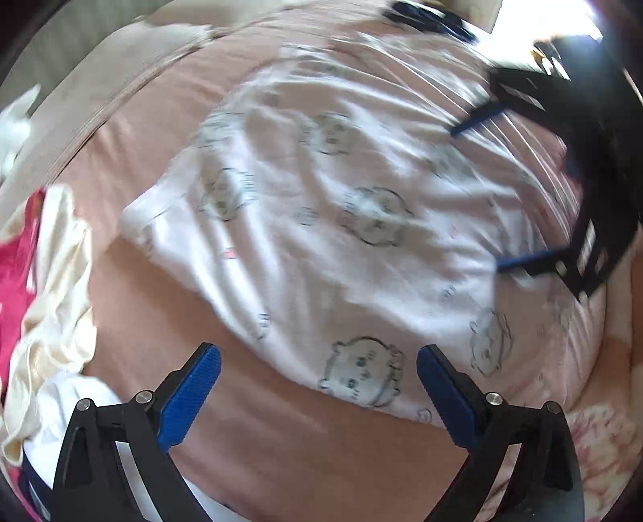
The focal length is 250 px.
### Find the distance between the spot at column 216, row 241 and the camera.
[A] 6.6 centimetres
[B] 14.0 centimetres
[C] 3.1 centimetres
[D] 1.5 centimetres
[B]

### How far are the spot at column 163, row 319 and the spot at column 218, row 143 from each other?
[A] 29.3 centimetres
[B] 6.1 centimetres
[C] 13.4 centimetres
[C]

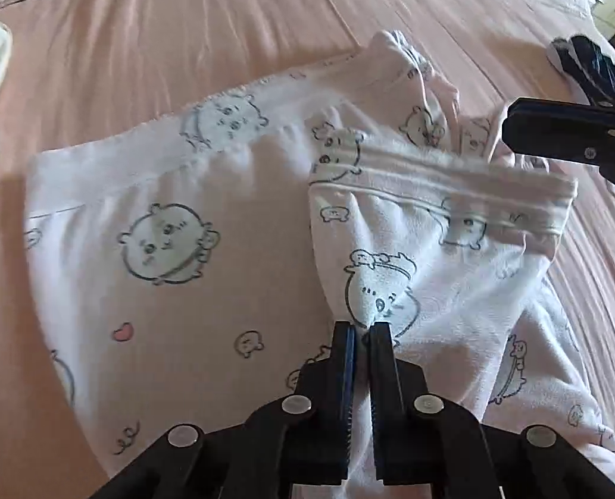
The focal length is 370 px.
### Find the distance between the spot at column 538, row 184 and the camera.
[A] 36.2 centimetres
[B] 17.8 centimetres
[B]

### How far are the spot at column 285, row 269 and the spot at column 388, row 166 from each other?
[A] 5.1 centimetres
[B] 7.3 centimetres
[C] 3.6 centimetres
[B]

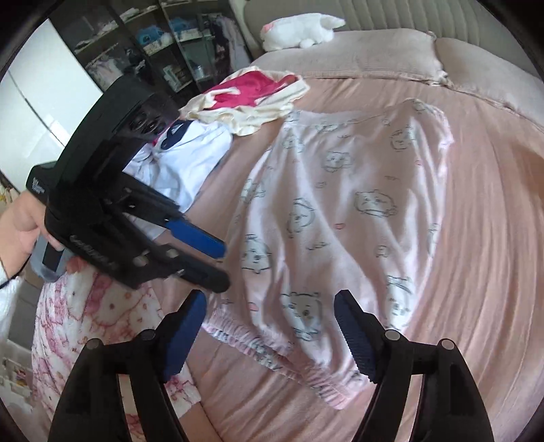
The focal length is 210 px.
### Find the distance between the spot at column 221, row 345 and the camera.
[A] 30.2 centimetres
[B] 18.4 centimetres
[B]

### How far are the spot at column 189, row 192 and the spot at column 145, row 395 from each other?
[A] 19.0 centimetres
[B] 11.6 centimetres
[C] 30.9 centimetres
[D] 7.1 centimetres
[C]

